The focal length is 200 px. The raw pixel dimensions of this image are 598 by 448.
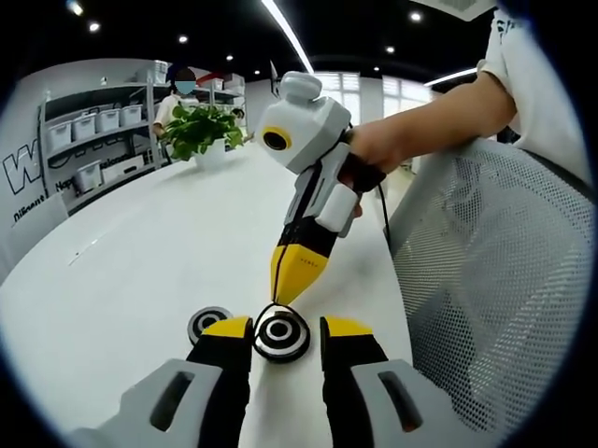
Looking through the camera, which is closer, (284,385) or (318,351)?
(284,385)

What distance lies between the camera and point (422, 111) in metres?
0.17

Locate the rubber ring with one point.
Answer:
(272, 302)

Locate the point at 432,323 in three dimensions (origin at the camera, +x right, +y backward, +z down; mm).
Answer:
(140, -148, 97)

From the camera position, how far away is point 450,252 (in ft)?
0.56

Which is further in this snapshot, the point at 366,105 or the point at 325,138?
the point at 366,105

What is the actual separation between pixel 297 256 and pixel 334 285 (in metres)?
0.09

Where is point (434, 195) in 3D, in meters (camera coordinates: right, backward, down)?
(0.193, -0.221, -0.045)

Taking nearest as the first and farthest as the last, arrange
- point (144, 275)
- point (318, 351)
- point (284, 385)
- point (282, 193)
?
point (284, 385) → point (318, 351) → point (144, 275) → point (282, 193)

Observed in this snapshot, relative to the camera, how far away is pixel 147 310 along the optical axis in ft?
0.52

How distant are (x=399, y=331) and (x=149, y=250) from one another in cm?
35.3

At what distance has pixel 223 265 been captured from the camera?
0.761ft

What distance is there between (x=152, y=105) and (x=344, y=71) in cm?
509.2

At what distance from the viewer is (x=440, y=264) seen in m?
0.18

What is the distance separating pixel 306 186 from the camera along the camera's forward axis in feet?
0.60

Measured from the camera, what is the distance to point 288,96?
144mm

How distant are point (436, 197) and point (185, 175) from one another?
32.87 inches

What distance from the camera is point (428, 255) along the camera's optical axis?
0.20 meters
